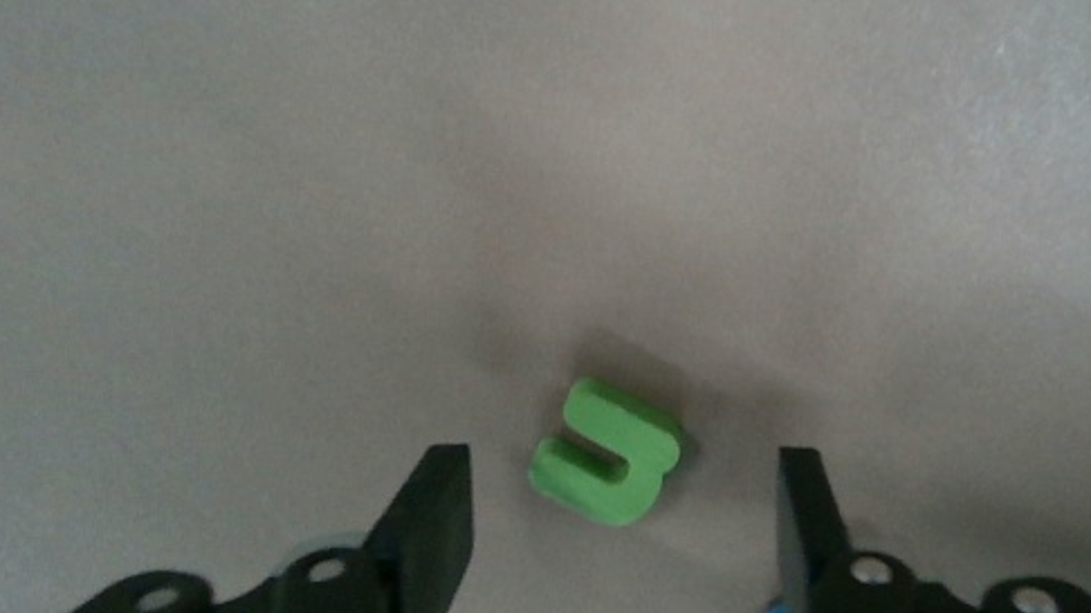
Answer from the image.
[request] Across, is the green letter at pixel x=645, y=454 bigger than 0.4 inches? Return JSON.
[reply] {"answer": true}
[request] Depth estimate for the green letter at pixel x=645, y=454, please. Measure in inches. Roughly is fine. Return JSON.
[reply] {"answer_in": 6}
